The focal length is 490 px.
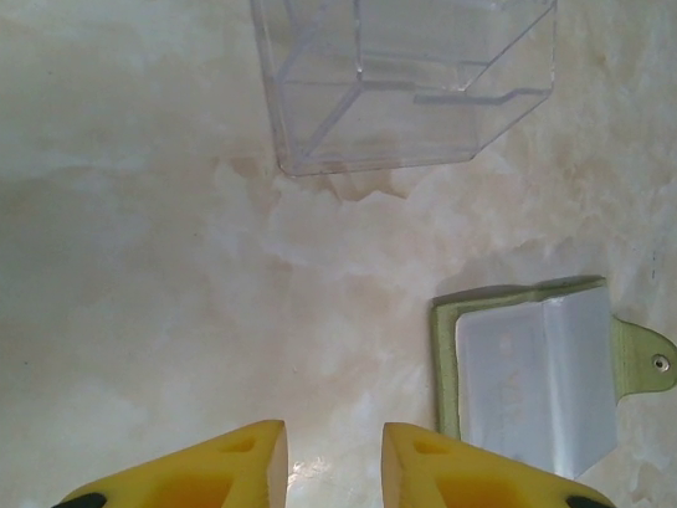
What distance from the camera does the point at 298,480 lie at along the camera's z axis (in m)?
0.174

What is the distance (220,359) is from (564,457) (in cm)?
19.6

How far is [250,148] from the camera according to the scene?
6.63 inches

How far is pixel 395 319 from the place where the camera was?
0.204 metres

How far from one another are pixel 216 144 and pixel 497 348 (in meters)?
0.153

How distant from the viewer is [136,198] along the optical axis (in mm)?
145

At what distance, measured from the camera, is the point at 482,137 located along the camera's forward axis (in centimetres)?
24.2

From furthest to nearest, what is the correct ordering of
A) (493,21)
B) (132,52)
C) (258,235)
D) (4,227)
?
(493,21)
(258,235)
(132,52)
(4,227)

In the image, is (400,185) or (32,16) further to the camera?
(400,185)

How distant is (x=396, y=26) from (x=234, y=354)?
0.499ft

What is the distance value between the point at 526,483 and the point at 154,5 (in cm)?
16.1

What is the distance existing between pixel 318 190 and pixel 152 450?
0.342 ft

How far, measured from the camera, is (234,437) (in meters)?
0.081

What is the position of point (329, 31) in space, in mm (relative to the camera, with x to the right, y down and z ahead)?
(-3, -86, 190)

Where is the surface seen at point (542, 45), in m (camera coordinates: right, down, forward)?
(0.115, -0.118, 0.279)

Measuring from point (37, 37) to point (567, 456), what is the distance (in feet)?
0.942

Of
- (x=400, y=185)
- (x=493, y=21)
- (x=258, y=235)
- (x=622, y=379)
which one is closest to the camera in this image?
(x=258, y=235)

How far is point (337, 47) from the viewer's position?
0.628ft

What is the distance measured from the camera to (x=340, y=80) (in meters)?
0.191

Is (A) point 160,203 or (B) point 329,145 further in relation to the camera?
(B) point 329,145

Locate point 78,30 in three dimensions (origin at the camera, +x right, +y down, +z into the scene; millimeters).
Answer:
(-74, -64, 138)

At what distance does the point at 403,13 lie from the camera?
214mm

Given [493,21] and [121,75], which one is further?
[493,21]
